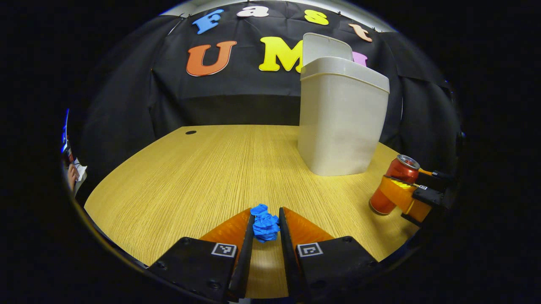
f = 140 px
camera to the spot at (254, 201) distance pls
around 20.8 cm
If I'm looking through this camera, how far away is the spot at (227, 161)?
around 32.2 cm
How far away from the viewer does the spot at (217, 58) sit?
around 50.0 cm
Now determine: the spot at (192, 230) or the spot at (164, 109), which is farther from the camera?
the spot at (164, 109)
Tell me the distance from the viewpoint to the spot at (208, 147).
around 38.9 cm
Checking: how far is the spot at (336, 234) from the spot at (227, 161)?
around 28.9 cm
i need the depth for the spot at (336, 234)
around 14.4 cm
